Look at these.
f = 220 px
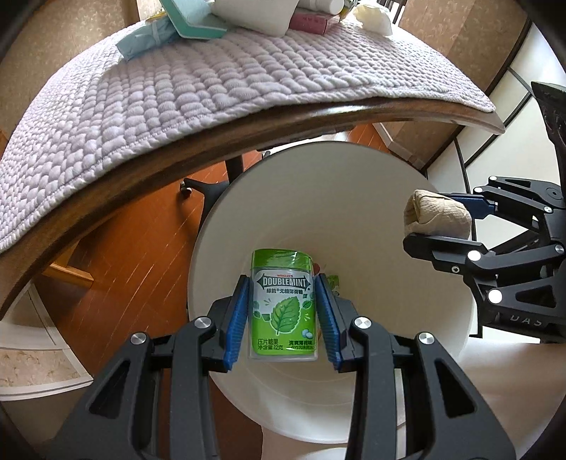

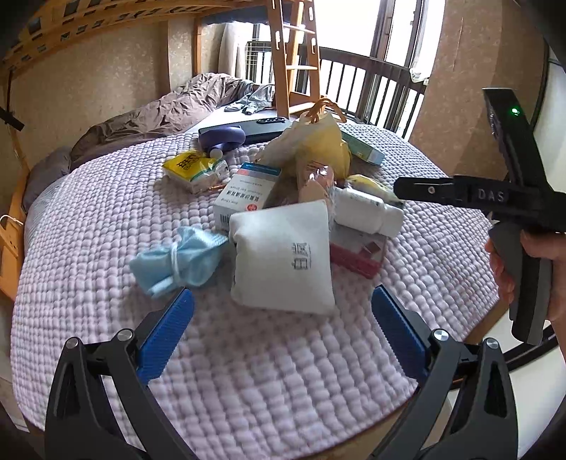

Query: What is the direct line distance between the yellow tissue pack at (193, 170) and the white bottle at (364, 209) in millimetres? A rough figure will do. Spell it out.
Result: one hundred ninety-one millimetres
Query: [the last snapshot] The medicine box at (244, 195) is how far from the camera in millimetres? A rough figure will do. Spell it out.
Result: one hundred ninety-five millimetres
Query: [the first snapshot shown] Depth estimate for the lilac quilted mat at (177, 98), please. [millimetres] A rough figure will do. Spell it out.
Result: eighty-nine millimetres
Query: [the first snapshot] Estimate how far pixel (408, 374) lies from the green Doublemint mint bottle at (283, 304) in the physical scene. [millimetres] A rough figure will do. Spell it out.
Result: sixty-seven millimetres
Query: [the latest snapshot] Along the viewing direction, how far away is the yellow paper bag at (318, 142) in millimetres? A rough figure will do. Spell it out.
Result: two hundred seven millimetres
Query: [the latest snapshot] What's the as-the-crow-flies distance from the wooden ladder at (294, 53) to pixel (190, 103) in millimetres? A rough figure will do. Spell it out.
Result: nine hundred ninety-seven millimetres
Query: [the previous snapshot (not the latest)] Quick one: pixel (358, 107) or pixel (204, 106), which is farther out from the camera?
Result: pixel (358, 107)
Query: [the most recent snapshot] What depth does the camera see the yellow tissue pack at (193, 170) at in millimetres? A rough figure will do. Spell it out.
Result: two hundred thirty-five millimetres
